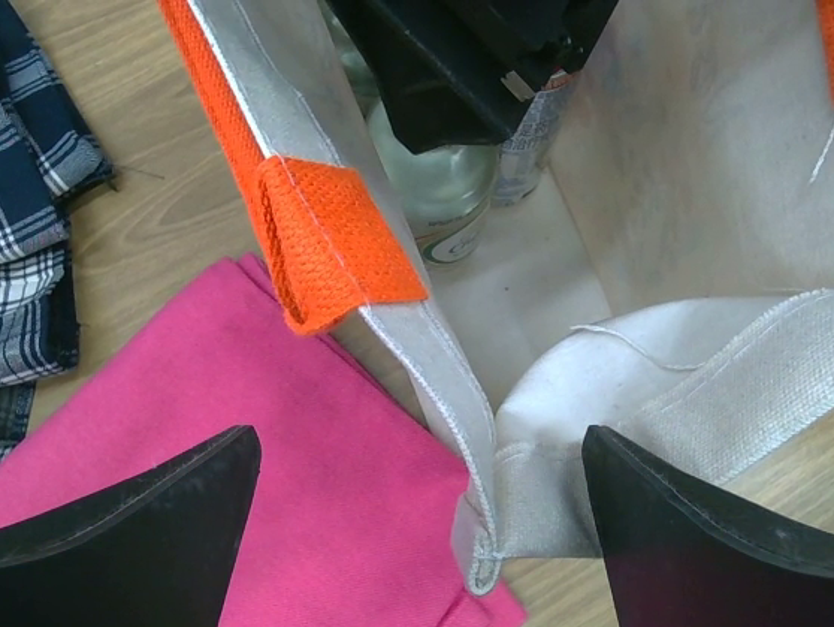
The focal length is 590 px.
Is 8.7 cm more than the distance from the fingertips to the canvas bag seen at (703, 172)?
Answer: no
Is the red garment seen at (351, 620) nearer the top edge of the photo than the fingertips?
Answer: no
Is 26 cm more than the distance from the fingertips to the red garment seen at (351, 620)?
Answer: yes
